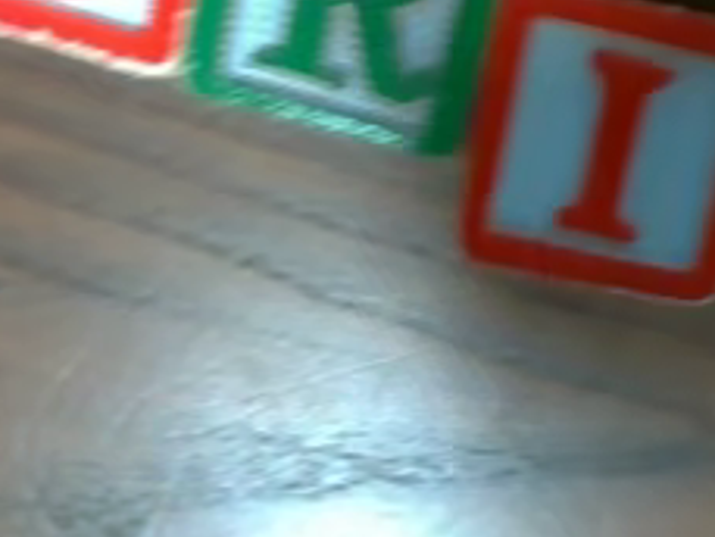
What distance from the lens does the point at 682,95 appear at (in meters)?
0.103

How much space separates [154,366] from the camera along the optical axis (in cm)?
15.2

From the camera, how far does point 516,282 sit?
141 mm

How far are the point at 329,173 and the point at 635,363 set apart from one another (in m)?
0.050

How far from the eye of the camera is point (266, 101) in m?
0.112

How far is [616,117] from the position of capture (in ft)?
0.345

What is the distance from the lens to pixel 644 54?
0.340 feet

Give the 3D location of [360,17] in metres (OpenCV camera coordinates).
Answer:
(0.001, -0.026, 0.108)

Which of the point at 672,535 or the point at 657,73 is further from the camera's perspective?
the point at 672,535

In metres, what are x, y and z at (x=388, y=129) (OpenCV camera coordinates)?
(0.004, -0.015, 0.110)

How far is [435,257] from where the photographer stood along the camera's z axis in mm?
142

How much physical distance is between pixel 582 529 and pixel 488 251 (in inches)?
2.26

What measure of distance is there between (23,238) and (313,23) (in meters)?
0.063

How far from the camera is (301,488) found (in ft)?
0.499

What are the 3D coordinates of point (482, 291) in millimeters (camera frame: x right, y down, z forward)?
(18, 3, 142)

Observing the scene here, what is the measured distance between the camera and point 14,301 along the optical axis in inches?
6.06

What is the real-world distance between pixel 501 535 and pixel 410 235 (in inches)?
1.84

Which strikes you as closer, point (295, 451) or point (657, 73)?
point (657, 73)

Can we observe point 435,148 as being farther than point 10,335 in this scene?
No

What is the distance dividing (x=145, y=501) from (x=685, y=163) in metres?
0.096
